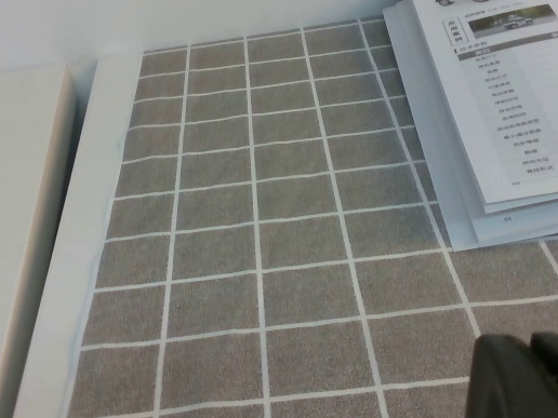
What's the camera's distance to pixel x=254, y=408 in millimeters?

308

Which of these is closer to the viewer: pixel x=507, y=271 or pixel x=78, y=108?

pixel x=507, y=271

Measure the straight-line distance from pixel x=78, y=108 to pixel x=131, y=404. Give it in millimeters.

360

Is pixel x=118, y=327 or is pixel x=197, y=25 the farther one from the camera?

pixel x=197, y=25

If I drew a straight line from pixel x=118, y=327 to pixel x=197, y=25, how long would it be in millimeters?

319

How far from the camera would you say pixel x=327, y=367 is in millimeters?

320

How far off is pixel x=131, y=404 from whoever took this picture in millimeters?

318

what is distance between pixel x=507, y=271 and pixel x=254, y=408
Give it in millimeters.

153

